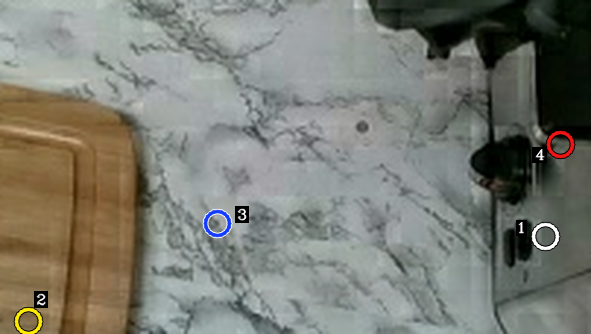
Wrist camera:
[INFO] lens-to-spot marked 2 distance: 15 inches
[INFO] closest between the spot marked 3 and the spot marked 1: the spot marked 1
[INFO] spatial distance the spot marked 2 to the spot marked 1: 8 inches
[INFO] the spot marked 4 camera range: 13 inches
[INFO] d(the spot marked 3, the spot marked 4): 6 inches
